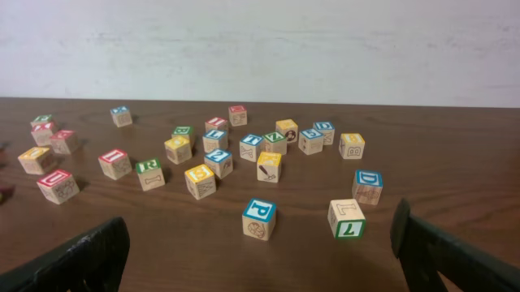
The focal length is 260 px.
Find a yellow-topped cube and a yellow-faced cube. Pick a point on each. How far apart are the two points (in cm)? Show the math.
Yellow-topped cube: at (270, 159), depth ≈ 37.0 cm
Yellow-faced cube: at (199, 175), depth ≈ 34.4 cm
Difference in the image plane ≈ 9.5 cm
Depth difference = 37.0 - 34.4 = 2.6 cm
Total distance = √(difference in the image plane² + depth difference²) = √(9.5² + 2.6²) = 9.8 cm
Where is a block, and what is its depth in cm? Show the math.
Pixel: (258, 216)
Edge pixels: (254, 237), (263, 200)
Span in the image = √((263 - 254)² + (237 - 200)²) = 38 px
Actual span ≈ 4.1 cm
Distance = focal length · actual span / span in the image = 260 · 4.1 / 38 = 28.1 cm
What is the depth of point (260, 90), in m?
0.609
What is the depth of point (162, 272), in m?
0.264
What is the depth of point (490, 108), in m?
0.576
